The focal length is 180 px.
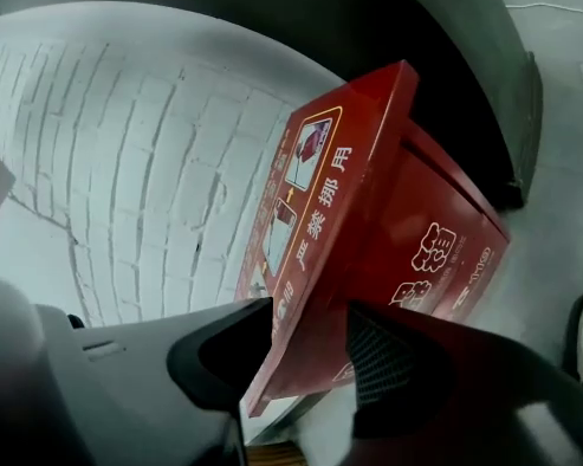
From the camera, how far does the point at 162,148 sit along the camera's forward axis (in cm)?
25.4

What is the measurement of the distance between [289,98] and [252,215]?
0.715ft

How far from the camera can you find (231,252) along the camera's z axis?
0.361 m

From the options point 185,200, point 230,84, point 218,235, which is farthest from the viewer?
point 218,235

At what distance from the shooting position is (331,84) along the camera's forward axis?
244 millimetres

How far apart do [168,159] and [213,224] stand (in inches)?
5.53

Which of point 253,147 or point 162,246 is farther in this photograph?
point 162,246

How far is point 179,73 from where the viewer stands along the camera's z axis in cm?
20.3

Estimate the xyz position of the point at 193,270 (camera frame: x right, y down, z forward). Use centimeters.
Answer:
(-21.0, 8.2, 36.4)

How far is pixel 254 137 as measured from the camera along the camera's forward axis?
0.895 feet

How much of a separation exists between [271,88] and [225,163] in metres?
0.148

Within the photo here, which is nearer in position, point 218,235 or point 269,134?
point 269,134

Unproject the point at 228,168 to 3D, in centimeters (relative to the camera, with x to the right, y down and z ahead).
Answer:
(-10.9, -10.8, 28.9)

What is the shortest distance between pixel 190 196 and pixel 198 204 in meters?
0.018

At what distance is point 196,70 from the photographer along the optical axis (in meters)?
0.206

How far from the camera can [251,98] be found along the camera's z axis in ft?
0.797

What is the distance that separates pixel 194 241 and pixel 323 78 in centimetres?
38.3

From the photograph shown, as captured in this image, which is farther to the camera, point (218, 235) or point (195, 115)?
point (218, 235)

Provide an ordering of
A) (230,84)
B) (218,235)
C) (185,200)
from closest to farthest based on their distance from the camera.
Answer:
(230,84), (185,200), (218,235)

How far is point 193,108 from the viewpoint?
0.234 metres

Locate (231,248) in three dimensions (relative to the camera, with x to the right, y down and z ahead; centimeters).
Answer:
(-12.2, 3.3, 35.7)

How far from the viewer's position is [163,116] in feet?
0.756

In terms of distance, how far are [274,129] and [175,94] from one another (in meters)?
0.179
